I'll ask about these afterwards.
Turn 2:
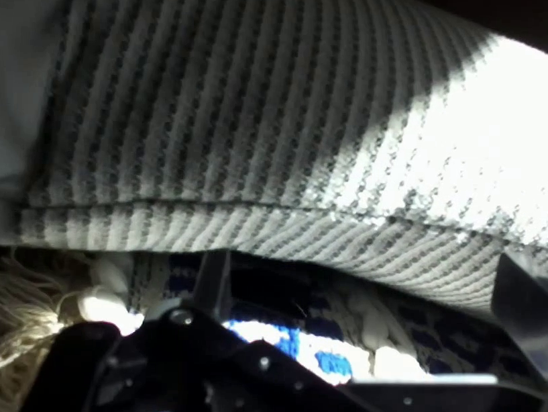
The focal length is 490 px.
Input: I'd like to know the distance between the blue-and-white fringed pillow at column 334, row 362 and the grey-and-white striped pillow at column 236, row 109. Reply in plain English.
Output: The distance separating the blue-and-white fringed pillow at column 334, row 362 and the grey-and-white striped pillow at column 236, row 109 is roughly 0.123 m.
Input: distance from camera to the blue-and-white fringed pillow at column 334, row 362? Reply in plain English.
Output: The distance between the lens and the blue-and-white fringed pillow at column 334, row 362 is 0.218 m.
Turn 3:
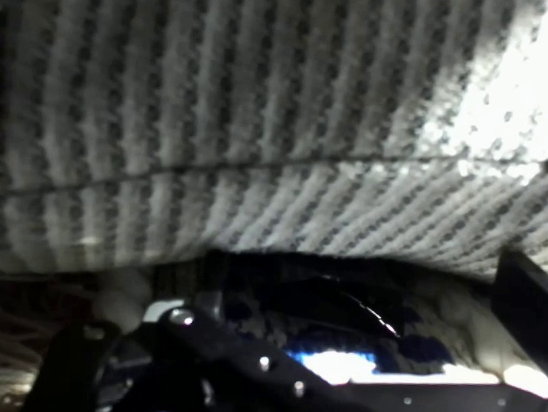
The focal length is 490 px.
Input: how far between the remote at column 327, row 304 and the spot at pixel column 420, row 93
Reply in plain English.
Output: Going straight from the remote at column 327, row 304 to the spot at pixel column 420, row 93 covers 0.091 m.
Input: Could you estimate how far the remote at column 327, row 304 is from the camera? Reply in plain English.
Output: The distance from the camera to the remote at column 327, row 304 is 0.172 m.
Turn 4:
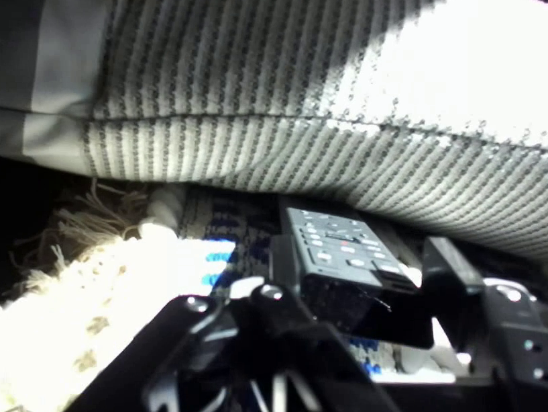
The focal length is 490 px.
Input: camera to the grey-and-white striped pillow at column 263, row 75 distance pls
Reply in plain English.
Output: Relative to the camera, the grey-and-white striped pillow at column 263, row 75 sits at a depth of 0.209 m.
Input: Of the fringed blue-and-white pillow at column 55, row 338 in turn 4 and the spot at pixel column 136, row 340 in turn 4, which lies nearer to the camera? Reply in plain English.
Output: Between the fringed blue-and-white pillow at column 55, row 338 in turn 4 and the spot at pixel column 136, row 340 in turn 4, the one closer to the camera is the spot at pixel column 136, row 340 in turn 4.
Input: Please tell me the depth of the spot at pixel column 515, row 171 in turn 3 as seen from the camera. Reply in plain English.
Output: The camera is separated from the spot at pixel column 515, row 171 in turn 3 by 0.117 m.
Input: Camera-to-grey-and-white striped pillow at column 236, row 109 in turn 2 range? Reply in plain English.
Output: Looking through the camera, the grey-and-white striped pillow at column 236, row 109 in turn 2 is about 0.160 m away.
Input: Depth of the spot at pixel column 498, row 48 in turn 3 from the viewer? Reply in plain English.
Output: The range from the camera to the spot at pixel column 498, row 48 in turn 3 is 0.104 m.
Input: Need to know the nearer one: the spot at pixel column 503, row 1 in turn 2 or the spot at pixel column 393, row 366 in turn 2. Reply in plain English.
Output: Looking at the spot at pixel column 503, row 1 in turn 2 and the spot at pixel column 393, row 366 in turn 2, what sits nearer the lens is the spot at pixel column 393, row 366 in turn 2.
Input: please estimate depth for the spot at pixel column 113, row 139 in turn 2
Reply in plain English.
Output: The spot at pixel column 113, row 139 in turn 2 appears at a camera distance of 0.151 m.
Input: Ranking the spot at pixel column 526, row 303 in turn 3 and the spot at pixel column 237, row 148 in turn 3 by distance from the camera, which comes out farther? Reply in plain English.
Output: Comparing how far the spot at pixel column 526, row 303 in turn 3 and the spot at pixel column 237, row 148 in turn 3 are from the camera, the farther is the spot at pixel column 526, row 303 in turn 3.
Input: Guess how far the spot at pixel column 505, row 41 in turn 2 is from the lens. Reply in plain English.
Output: The distance from the camera to the spot at pixel column 505, row 41 in turn 2 is 0.227 m.
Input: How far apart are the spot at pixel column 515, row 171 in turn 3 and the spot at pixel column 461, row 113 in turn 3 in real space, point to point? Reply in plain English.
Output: The segment joining the spot at pixel column 515, row 171 in turn 3 and the spot at pixel column 461, row 113 in turn 3 has a length of 0.023 m.
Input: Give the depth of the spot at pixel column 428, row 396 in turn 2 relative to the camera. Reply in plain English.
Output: The distance from the camera to the spot at pixel column 428, row 396 in turn 2 comes out to 0.092 m.
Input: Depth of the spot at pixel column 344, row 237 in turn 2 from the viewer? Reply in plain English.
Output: The range from the camera to the spot at pixel column 344, row 237 in turn 2 is 0.193 m.
